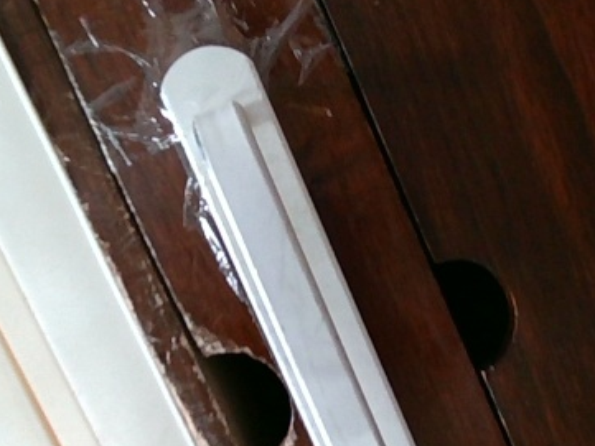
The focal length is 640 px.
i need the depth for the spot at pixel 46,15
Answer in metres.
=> about 0.21 metres
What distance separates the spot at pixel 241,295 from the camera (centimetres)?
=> about 21 centimetres
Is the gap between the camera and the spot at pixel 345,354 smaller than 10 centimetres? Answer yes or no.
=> no
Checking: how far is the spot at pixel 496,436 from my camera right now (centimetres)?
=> about 21 centimetres
